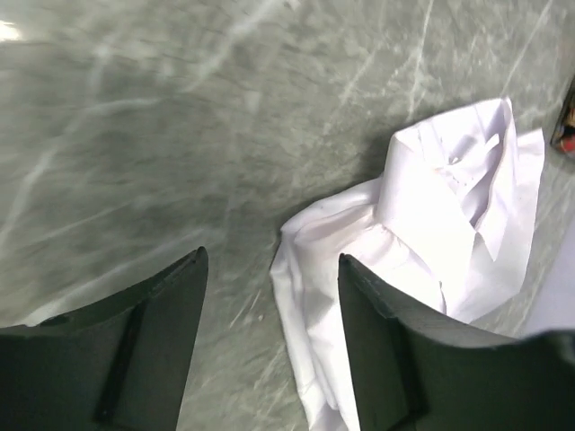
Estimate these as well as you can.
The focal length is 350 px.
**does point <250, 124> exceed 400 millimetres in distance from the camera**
No.

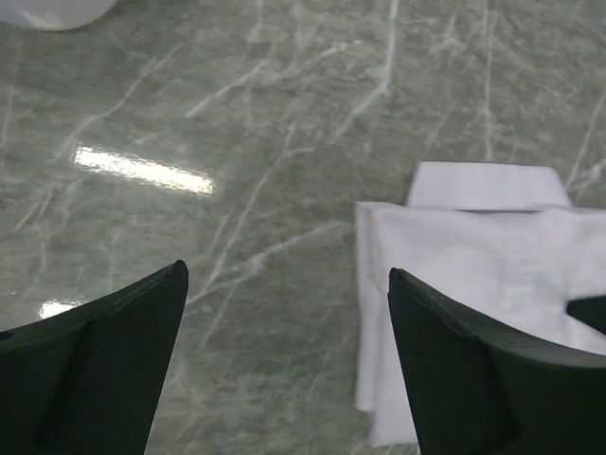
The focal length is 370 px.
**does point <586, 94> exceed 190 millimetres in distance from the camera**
Yes.

